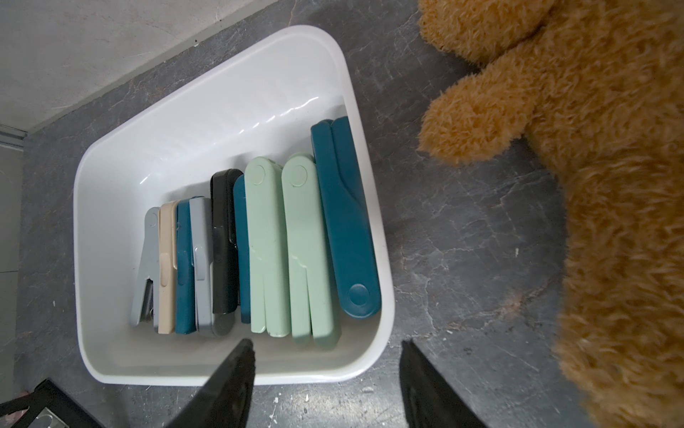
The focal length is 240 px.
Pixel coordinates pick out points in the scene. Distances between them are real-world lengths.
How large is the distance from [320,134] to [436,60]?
0.421 feet

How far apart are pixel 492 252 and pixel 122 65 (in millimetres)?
566

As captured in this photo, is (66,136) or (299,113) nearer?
(299,113)

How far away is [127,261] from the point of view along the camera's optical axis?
1.027 feet

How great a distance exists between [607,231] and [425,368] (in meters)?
0.120

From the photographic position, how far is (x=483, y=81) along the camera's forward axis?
0.474 ft

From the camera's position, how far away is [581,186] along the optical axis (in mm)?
129

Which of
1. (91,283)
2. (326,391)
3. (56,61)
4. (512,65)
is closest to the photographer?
(512,65)

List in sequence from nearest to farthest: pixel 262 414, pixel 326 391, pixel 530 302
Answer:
pixel 530 302
pixel 326 391
pixel 262 414

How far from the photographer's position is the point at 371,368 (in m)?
0.219

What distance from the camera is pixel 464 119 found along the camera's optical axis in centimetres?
13.7

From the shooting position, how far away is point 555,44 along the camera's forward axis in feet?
0.428

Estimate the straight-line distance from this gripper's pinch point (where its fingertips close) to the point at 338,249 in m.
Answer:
0.086

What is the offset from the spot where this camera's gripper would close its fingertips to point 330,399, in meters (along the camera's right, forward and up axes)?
(0.001, 0.135, -0.115)

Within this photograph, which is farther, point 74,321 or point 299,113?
point 74,321

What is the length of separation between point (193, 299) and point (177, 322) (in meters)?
0.027

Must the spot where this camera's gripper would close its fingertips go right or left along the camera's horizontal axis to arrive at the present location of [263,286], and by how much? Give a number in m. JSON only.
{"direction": "left", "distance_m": 0.056}

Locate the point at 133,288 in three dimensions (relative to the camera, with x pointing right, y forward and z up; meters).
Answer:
(-0.255, 0.311, -0.089)

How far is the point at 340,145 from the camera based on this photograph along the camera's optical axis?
0.605 feet

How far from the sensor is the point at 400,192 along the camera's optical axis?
0.219 metres

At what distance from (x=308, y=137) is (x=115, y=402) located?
1.440ft

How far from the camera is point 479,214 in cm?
19.6

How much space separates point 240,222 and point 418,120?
0.193m

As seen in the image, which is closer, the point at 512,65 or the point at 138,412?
the point at 512,65

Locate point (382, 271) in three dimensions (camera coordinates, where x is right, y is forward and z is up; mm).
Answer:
(33, 149, -33)

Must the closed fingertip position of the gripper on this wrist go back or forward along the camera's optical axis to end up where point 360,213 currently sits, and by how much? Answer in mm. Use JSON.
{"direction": "forward", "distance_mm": 78}

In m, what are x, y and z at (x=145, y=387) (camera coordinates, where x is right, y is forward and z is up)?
(-0.246, 0.321, -0.216)
